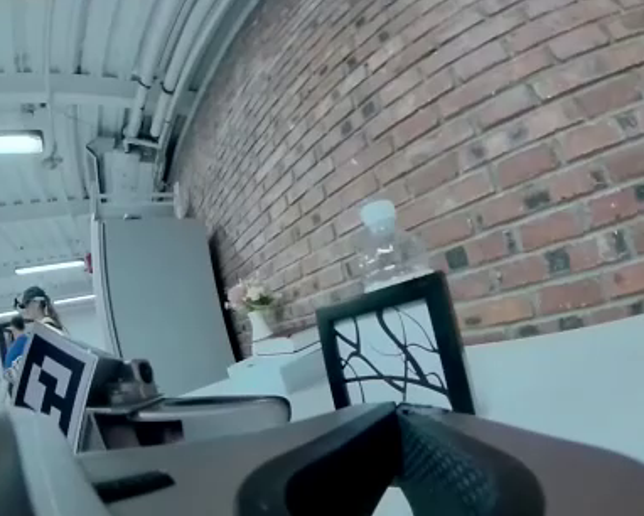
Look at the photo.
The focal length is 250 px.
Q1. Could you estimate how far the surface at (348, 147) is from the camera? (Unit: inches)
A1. About 25.4 in

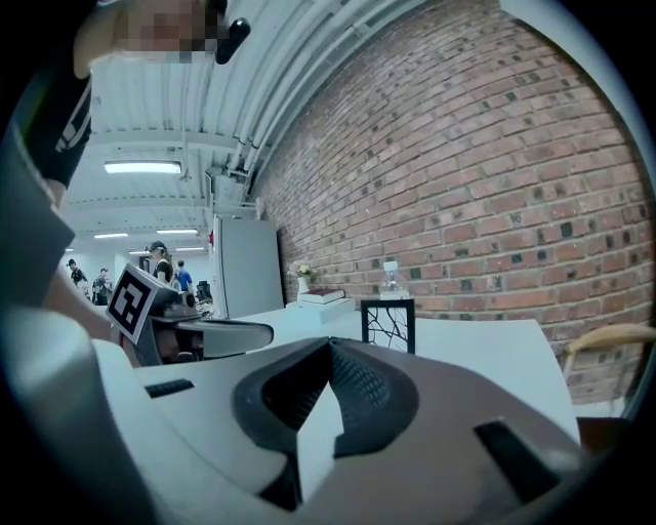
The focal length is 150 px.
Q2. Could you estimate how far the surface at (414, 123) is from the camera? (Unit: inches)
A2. About 18.7 in

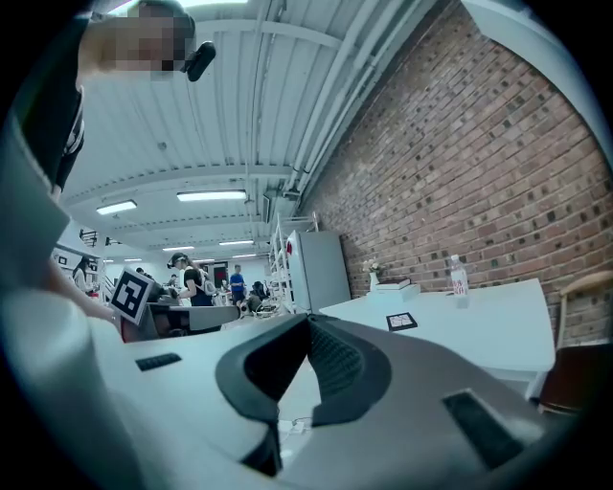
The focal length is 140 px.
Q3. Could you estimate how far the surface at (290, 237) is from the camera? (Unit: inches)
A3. About 67.7 in

